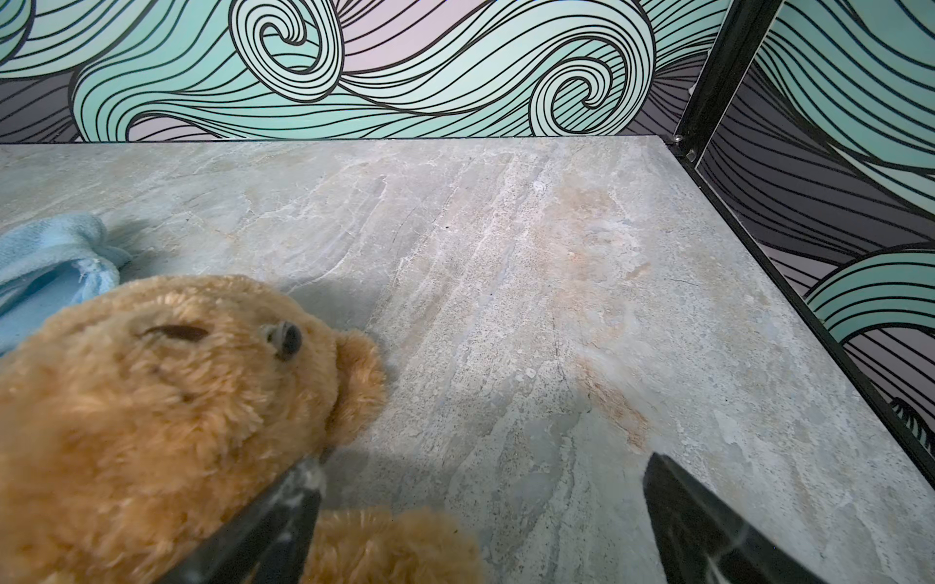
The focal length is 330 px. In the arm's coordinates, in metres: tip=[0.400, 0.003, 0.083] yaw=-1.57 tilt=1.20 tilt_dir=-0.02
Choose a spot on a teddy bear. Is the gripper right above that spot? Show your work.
Teddy bear: pixel (170, 392)
Going straight down, the gripper lands at: (471, 525)
Error right in the image ~ -0.087 m
Error up in the image ~ 0.017 m
Image right, in the arm's axes = (cos(yaw), sin(yaw)) = (cos(-1.57), sin(-1.57)) = (0.001, -1.000)
Image up, in the arm's axes = (-sin(yaw), cos(yaw)) = (1.000, 0.001)
Move = error right * image right + error up * image up = -0.087 * (0.001, -1.000) + 0.017 * (1.000, 0.001) = (0.017, 0.087) m
New position = tip + move = (0.400, 0.003) + (0.017, 0.087) = (0.417, 0.090) m
Distance to move = sqrt(0.017**2 + 0.087**2) = 0.089 m
Lined up (within 0.02 m)? 0.089 >= 0.02, so no
